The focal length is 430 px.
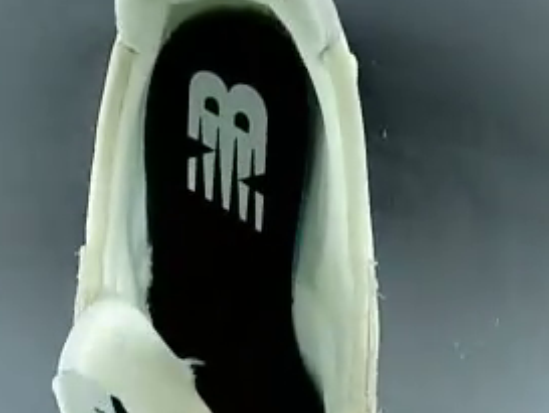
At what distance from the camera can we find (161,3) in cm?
8.7

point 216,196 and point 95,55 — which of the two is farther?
point 95,55

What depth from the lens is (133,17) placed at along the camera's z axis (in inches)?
3.47

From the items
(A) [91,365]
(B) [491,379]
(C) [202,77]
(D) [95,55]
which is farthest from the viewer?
(B) [491,379]

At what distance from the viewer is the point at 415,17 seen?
0.19 m

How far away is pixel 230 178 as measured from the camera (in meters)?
0.16

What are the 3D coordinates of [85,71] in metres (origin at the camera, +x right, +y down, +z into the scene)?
(-0.091, -0.071, 0.189)

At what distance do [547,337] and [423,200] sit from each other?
0.391ft

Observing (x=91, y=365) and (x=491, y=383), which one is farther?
(x=491, y=383)

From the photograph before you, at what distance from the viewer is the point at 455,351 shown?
0.21 meters

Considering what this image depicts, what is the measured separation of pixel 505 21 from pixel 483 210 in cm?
10.6

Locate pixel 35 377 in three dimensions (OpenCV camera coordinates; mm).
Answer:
(-142, 91, 206)

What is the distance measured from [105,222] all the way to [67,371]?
0.144ft

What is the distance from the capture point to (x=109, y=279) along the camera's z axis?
11.3 cm

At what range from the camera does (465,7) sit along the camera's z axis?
188 millimetres

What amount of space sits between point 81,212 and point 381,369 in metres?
0.17

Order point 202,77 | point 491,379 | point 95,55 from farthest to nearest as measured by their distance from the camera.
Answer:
point 491,379, point 95,55, point 202,77

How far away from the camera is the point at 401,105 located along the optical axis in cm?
19.3

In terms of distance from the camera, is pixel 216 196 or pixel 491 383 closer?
pixel 216 196

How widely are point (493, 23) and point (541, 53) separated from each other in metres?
0.03

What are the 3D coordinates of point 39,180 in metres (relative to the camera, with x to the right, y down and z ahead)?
(-0.118, -0.020, 0.194)

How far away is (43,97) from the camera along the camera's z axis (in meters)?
0.19

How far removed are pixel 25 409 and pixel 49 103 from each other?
17.9 centimetres
